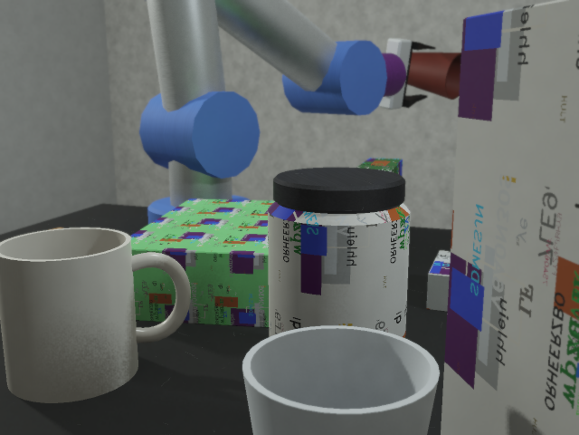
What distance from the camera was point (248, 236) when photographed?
522 millimetres

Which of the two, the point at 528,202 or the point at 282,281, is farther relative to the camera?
the point at 282,281

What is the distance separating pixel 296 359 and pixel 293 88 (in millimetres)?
666

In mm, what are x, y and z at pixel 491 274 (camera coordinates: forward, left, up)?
(245, -79, -22)

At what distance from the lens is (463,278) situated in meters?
0.268

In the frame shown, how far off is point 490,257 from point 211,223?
0.359 meters

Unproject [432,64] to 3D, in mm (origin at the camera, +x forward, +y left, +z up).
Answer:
(1054, -241, 256)

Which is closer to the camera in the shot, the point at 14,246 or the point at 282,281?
the point at 282,281

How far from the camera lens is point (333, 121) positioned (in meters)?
3.115

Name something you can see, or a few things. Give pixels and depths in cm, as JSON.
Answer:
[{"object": "cup", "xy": [435, 72], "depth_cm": 104.9}, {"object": "jar", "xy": [338, 249], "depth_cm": 33.5}]

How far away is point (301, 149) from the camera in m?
3.230

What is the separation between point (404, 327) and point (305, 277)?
0.245 ft

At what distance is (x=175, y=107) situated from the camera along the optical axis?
0.727 m

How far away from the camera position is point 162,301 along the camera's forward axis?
0.492 m

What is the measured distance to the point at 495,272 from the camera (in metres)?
0.242

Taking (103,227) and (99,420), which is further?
(103,227)

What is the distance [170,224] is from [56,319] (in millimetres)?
214

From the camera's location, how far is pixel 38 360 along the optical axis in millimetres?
367
